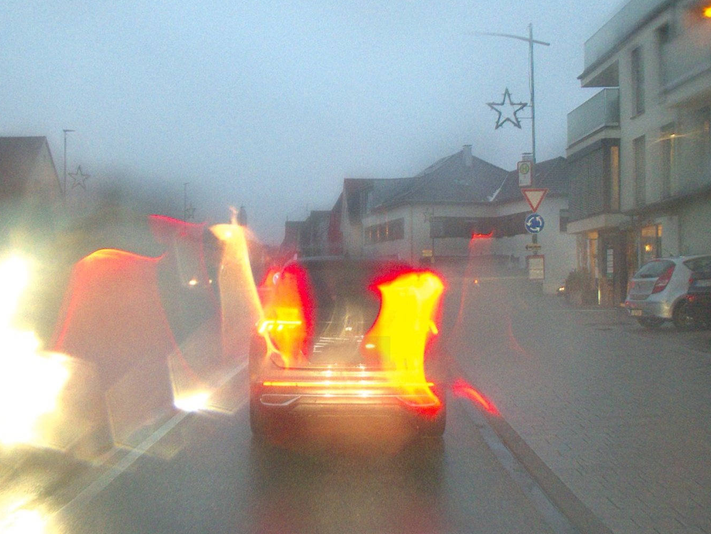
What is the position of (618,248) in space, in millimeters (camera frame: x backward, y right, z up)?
(-33628, 10097, 669)

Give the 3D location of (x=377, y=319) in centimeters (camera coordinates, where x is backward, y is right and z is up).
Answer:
(-720, 18, -41)

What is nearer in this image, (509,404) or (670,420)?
(670,420)

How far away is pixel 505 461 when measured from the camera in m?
7.05

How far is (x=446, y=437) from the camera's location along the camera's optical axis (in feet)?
24.6

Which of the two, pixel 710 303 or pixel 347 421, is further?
pixel 710 303

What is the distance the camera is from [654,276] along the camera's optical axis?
1766 cm

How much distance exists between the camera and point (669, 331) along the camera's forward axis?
17.0 meters

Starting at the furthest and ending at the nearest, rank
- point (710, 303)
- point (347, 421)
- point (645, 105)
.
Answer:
point (645, 105), point (710, 303), point (347, 421)

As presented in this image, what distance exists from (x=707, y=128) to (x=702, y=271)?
13.4m

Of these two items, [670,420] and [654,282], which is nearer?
[670,420]

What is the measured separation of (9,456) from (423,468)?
136 inches

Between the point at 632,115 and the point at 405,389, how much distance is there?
27.3 meters

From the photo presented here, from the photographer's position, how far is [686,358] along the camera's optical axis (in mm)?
12877

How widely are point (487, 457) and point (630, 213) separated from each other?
21459mm

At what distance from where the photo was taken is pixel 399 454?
712cm

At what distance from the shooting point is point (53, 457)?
7.06m

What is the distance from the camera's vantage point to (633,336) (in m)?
16.4

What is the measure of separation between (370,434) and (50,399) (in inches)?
127

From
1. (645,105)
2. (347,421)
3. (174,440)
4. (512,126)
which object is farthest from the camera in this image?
(645,105)

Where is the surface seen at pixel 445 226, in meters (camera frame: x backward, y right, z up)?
(-74.01, 7.65, 3.28)

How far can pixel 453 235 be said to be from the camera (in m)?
73.8

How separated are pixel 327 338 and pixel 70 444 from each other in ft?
8.22
